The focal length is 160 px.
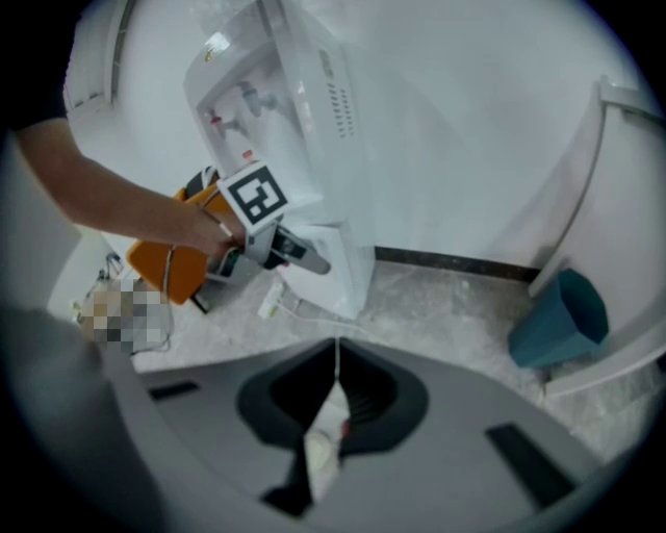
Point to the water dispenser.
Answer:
(303, 116)

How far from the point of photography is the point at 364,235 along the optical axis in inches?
20.17

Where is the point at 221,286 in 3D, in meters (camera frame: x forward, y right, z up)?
(0.896, -0.770, -0.164)

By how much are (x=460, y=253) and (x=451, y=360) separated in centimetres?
40.4

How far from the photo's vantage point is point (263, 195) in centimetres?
16.2

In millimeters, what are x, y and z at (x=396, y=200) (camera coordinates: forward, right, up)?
(508, 209, 216)

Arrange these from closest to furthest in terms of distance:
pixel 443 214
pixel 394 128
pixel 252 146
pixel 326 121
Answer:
pixel 326 121 → pixel 252 146 → pixel 394 128 → pixel 443 214

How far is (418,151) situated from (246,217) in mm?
482

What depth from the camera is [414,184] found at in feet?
1.46

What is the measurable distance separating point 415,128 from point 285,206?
0.44m

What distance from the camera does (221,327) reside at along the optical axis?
664 mm

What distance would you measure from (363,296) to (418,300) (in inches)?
8.74

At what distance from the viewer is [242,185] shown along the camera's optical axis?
0.483 ft

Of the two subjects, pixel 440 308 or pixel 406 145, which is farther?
pixel 440 308

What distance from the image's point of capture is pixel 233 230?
167 mm

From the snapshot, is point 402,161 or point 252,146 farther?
point 402,161

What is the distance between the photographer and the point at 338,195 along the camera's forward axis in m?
0.29

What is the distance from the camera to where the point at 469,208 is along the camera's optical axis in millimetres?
410
